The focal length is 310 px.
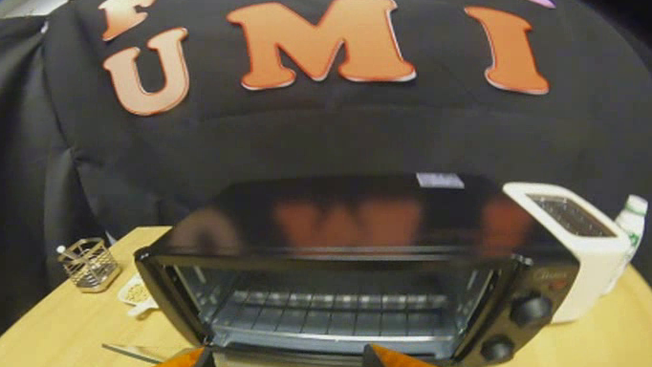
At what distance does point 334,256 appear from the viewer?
21.3 cm

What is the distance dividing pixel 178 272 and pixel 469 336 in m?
0.286

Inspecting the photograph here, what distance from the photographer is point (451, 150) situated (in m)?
0.577

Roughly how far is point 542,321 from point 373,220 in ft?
0.580

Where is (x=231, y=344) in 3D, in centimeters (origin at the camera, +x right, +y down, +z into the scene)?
(-10.8, 21.3, 30.7)

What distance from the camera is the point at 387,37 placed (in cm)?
51.7

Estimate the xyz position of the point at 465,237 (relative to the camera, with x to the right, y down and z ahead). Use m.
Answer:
(0.110, 0.043, 0.226)

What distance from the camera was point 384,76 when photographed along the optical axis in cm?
54.7

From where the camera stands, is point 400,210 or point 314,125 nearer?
point 400,210

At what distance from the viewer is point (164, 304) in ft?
0.893

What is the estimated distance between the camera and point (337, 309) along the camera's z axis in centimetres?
35.0

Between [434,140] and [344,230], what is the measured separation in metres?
0.403

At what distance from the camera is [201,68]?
62.8cm

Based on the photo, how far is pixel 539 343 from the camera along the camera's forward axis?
27.6 centimetres

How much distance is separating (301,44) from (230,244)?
1.567 feet

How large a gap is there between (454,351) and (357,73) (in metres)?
0.524

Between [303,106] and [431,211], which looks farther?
[303,106]

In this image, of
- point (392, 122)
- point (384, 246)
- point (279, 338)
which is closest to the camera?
point (384, 246)

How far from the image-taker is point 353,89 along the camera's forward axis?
0.575 metres

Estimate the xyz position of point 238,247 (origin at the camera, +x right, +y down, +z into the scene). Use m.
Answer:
(-0.071, 0.058, 0.243)

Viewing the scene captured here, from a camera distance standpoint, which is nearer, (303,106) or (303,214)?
(303,214)

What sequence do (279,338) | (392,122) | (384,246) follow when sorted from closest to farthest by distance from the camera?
1. (384,246)
2. (279,338)
3. (392,122)

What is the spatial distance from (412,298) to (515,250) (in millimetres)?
188
